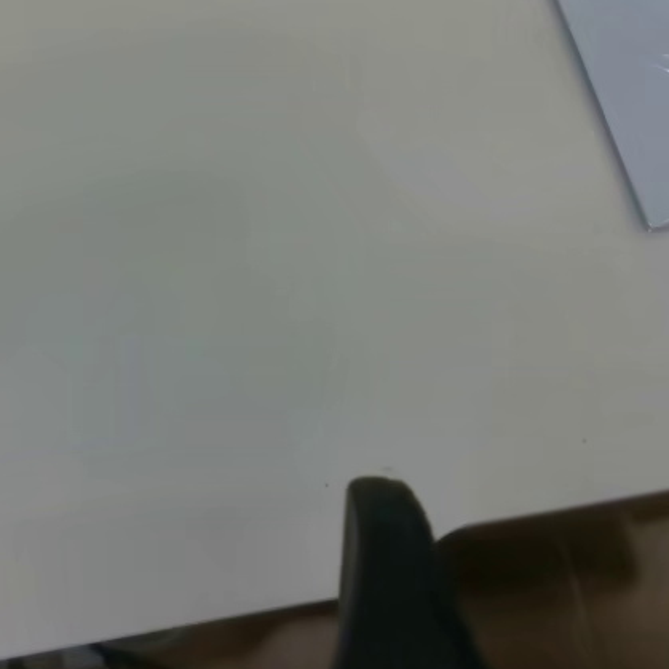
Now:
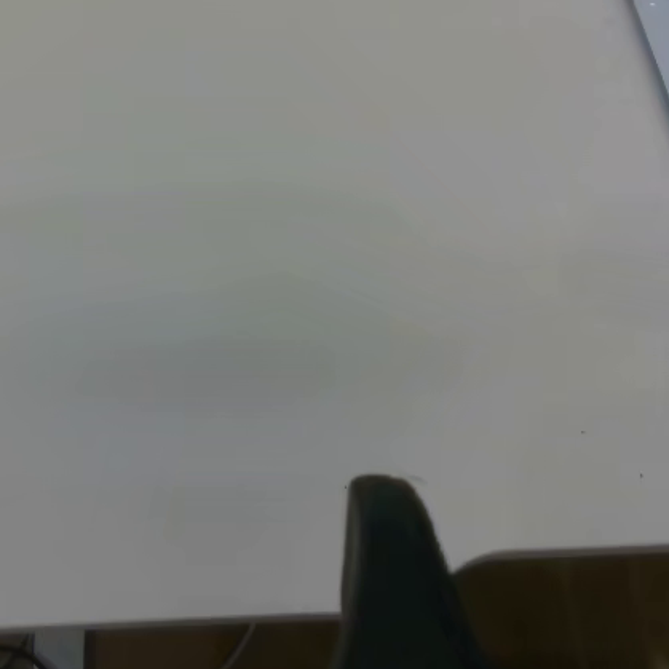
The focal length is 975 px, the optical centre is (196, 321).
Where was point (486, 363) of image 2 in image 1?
[440, 352]
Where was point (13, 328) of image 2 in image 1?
[8, 372]
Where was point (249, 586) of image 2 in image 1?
[254, 584]
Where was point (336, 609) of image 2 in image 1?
[334, 597]
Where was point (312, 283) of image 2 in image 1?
[276, 295]
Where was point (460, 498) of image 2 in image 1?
[429, 481]
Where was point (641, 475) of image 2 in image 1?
[584, 439]
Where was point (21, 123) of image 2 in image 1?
out of view
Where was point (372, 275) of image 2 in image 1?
[330, 280]
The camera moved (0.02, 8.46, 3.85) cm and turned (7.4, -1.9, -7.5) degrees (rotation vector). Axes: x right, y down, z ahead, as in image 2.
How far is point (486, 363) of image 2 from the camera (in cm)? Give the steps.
Same point in image 1: (440, 352)
Lens distortion: small
With the camera's turn undone = (440, 352) rotated by (-7.4, 1.9, 7.5) degrees = (464, 515)
Disparity in y = 515 - 363 = 152 px
Pixels from centre = 515 - 321 = 194 px
Depth = (focal length · move down - pixels from centre · move ahead) / disparity = (975 · 8.46 - 194 · 3.85) / 152 = (8248.5 - 746.9) / 152 = 7501.6 / 152 = 49.4 cm
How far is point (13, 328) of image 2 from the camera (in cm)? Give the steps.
Same point in image 1: (8, 372)
Lens distortion: small
With the camera's turn undone = (8, 372) rotated by (-7.4, 1.9, 7.5) degrees = (26, 476)
Disparity in y = 476 - 328 = 148 px
Pixels from centre = 476 - 321 = 155 px
Depth = (focal length · move down - pixels from centre · move ahead) / disparity = (975 · 8.46 - 155 · 3.85) / 148 = (8248.5 - 596.75) / 148 = 7651.75 / 148 = 51.7 cm
